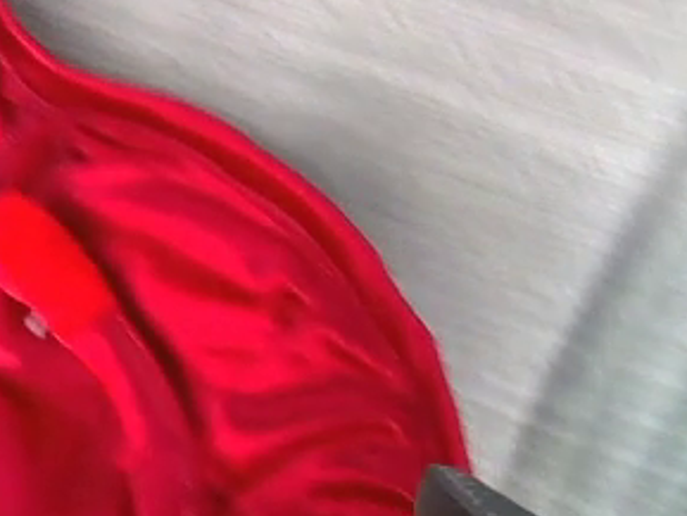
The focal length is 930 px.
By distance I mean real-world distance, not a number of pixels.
**Please determine how far apart the spot at column 588, row 189 and the spot at column 662, row 20 are.**
approximately 41 millimeters

**How far is the spot at column 443, row 279 to the spot at column 153, row 514?**
approximately 94 millimeters

**Can you estimate how far the spot at column 65, row 41 is from the spot at column 246, row 127?**
approximately 53 millimeters

**Estimate depth: the spot at column 300, row 210.**
approximately 218 millimeters

